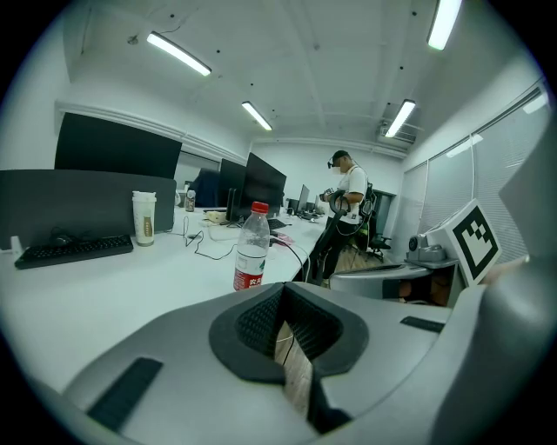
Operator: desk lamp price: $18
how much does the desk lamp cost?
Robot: the desk lamp costs $18.
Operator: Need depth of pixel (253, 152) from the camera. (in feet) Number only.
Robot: 13.4
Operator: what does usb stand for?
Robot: universal serial bus
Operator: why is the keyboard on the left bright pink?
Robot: it isn't pink, the keyboard is black.
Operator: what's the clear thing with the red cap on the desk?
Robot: a plastic bottle
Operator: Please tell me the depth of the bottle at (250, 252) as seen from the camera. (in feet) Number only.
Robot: 0.8
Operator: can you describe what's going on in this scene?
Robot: it's a fisheye view of a bright office with a long white desk holding monitors, a keyboard and some drink containers. someone in a white top and dark cap is standing further back, wearing gear with straps. the gripper's jaws fill the bottom of the view.
